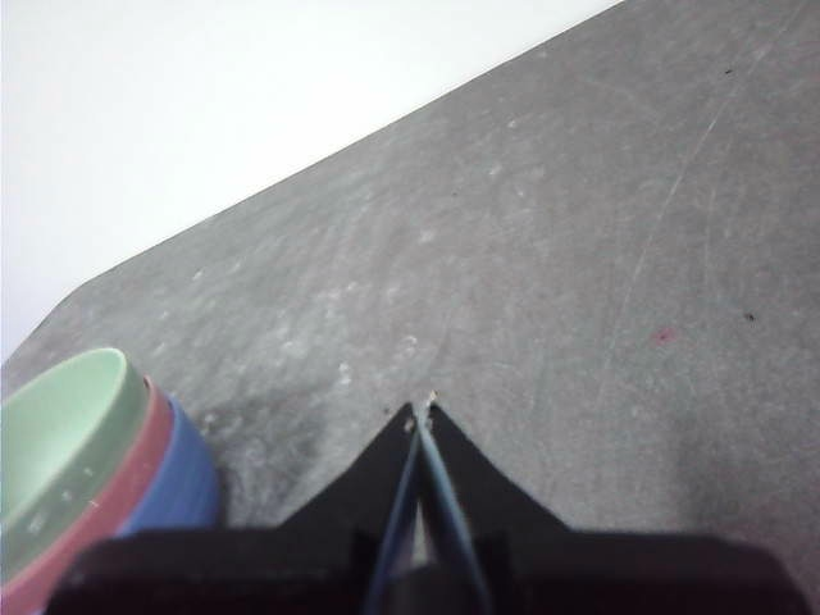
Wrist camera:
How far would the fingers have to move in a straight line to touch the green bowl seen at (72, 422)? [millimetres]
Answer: about 309 millimetres
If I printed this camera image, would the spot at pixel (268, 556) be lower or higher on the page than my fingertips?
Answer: lower
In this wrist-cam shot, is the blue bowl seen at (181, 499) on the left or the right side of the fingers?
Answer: left
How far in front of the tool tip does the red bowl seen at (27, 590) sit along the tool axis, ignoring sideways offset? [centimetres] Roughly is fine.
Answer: about 7 centimetres
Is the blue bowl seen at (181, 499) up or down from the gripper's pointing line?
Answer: down
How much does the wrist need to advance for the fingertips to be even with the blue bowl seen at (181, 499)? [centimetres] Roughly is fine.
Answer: about 13 centimetres
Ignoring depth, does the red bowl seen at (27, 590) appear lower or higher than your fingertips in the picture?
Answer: lower
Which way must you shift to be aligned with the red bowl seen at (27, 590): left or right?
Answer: left
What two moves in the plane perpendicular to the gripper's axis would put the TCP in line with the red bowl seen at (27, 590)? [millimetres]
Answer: left 164 millimetres / down 125 millimetres
